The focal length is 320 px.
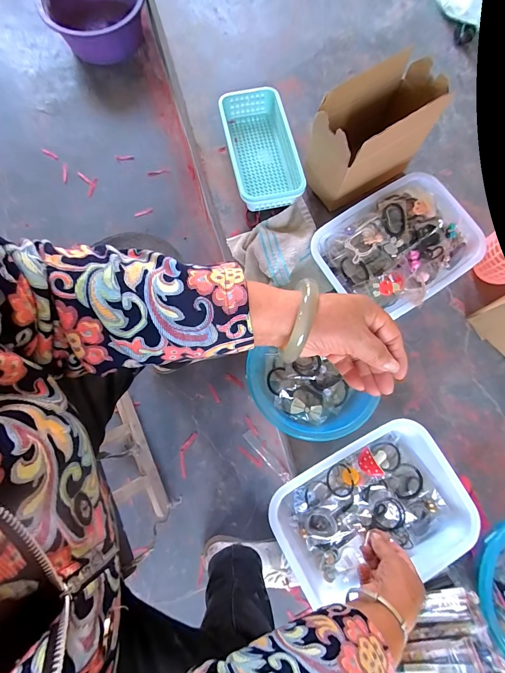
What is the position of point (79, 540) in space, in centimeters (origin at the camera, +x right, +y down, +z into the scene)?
(-11.4, 13.4, 20.9)

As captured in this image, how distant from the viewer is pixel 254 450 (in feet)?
2.447

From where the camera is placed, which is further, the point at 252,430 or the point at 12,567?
the point at 252,430

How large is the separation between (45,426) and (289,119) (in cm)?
75.6

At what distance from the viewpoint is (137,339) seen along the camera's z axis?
267mm

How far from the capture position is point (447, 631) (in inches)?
17.36

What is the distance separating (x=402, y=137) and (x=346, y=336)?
1.583ft

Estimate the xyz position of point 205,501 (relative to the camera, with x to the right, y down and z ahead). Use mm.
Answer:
(-109, 380, 726)

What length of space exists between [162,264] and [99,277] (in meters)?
0.051

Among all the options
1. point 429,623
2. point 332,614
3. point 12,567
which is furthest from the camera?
point 429,623

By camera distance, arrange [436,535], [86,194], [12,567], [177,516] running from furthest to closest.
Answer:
[86,194] > [177,516] > [436,535] > [12,567]

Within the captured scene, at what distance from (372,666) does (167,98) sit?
1.230 meters

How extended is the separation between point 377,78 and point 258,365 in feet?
1.705

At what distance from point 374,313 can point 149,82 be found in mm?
1113

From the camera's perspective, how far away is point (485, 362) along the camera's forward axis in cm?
60.5

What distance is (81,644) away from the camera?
173 millimetres

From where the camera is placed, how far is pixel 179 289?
10.13 inches

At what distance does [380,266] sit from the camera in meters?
0.564

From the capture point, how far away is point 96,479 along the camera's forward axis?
0.252m

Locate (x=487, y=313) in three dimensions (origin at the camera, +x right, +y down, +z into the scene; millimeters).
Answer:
(422, -42, 568)

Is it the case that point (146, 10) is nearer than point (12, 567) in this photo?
No

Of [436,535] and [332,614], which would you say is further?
[436,535]

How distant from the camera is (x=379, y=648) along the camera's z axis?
0.296 metres
